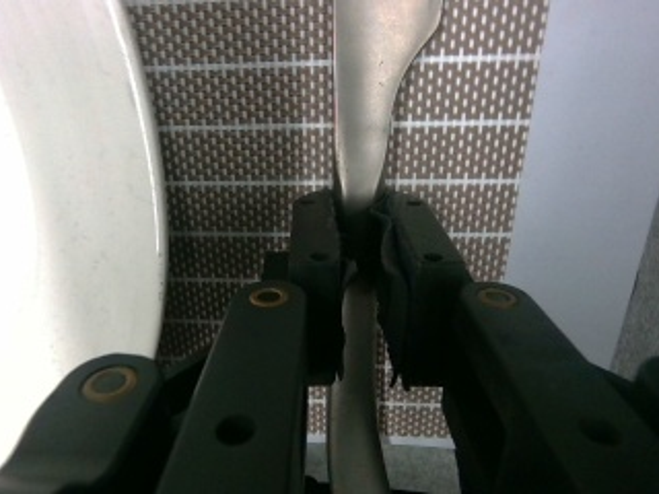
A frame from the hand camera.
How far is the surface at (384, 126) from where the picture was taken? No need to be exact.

9 centimetres

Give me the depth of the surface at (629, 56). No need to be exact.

9 centimetres

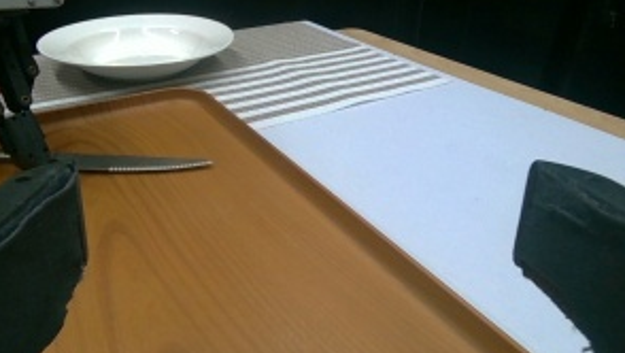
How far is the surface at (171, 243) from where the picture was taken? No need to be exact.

25 centimetres

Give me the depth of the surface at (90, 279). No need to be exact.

23 centimetres

